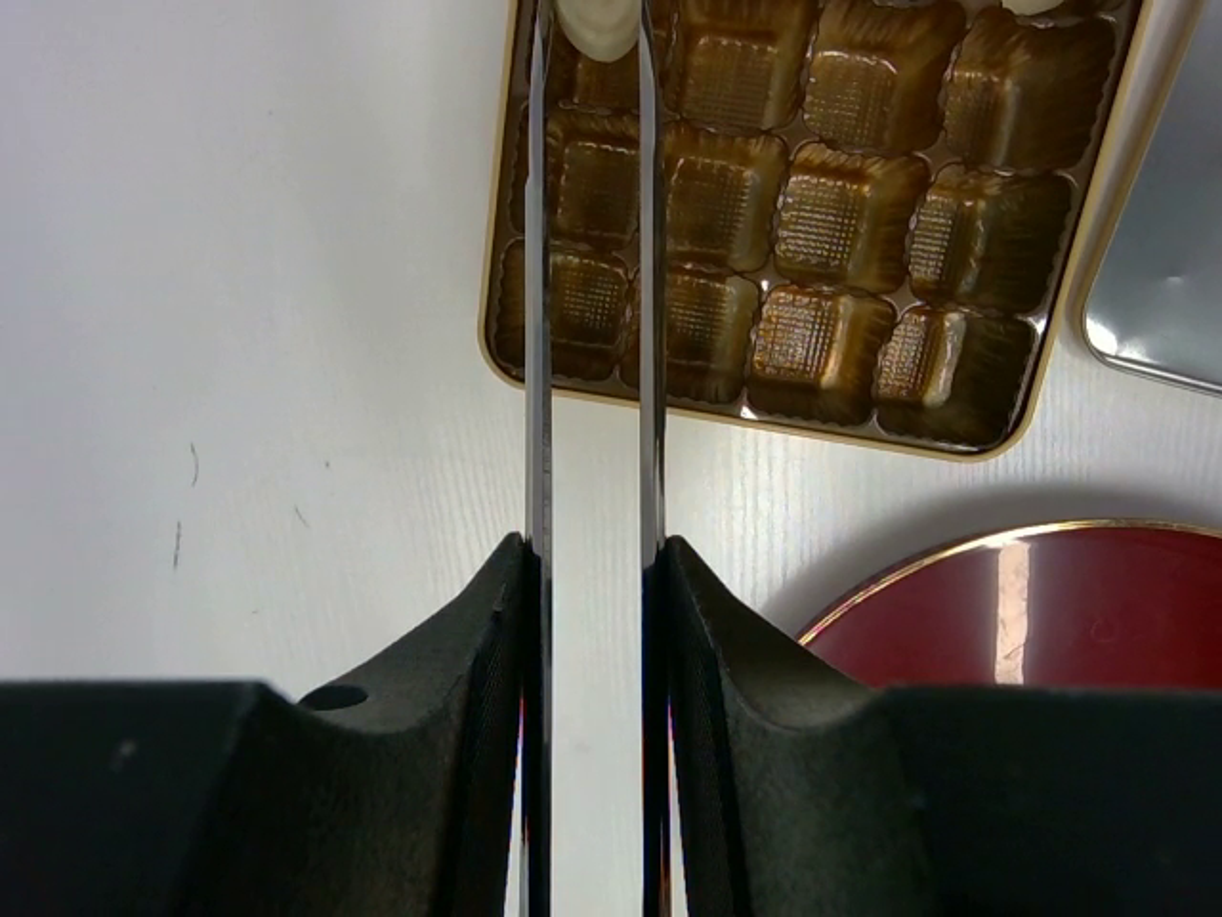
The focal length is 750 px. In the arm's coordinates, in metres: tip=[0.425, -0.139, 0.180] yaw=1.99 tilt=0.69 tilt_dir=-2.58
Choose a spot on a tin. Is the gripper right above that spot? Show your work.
Tin: pixel (821, 211)
Where the gripper would land: (646, 431)
Error right in the image ≈ 0.064 m
Error up in the image ≈ 0.084 m
Image right, in the arm's axes = (cos(yaw), sin(yaw)) = (cos(1.99), sin(1.99)) = (-0.407, 0.913)
Image up, in the arm's axes = (-sin(yaw), cos(yaw)) = (-0.913, -0.407)
Move = error right × image right + error up × image up = 0.064 × (-0.407, 0.913) + 0.084 × (-0.913, -0.407) = (-0.103, 0.024) m
Target = tip + move = (0.425, -0.139) + (-0.103, 0.024) = (0.322, -0.115) m
Distance to move = √((-0.103)² + 0.024²) = 0.106 m
Lined up (within 0.02 m)? 0.106 ≥ 0.02, so no
